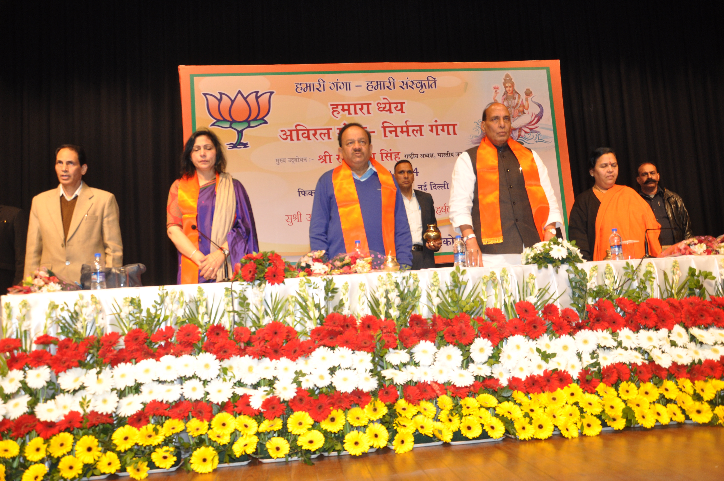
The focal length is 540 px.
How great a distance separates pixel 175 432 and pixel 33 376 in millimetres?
530

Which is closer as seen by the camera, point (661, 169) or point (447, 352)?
point (447, 352)

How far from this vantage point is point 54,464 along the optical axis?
74.4 inches

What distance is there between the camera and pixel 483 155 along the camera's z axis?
3.12m

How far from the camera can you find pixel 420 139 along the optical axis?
4.77m

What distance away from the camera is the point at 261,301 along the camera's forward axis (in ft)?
6.91

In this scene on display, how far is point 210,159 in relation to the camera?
9.63 feet

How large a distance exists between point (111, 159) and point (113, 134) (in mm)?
218

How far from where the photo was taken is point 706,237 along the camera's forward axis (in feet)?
8.68

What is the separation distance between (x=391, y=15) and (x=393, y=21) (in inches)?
2.4

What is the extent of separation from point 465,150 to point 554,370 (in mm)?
2557

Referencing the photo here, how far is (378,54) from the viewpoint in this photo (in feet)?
16.6

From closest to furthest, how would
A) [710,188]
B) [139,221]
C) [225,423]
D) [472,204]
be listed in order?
[225,423], [472,204], [139,221], [710,188]

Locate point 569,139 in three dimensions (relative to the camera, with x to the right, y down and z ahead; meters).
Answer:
(2.06, -1.01, 5.34)

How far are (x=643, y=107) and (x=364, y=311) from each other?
4.71m

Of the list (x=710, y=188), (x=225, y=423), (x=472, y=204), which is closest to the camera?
(x=225, y=423)

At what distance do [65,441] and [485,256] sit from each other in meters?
2.14

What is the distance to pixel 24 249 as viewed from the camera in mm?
3641

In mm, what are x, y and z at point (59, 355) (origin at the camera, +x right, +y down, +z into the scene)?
(-1069, 405, 1896)

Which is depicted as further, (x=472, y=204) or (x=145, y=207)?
(x=145, y=207)

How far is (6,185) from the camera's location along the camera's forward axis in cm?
452

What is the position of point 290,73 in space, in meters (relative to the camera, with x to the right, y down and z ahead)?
(-0.62, -1.45, 4.67)

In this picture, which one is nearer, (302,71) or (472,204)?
(472,204)
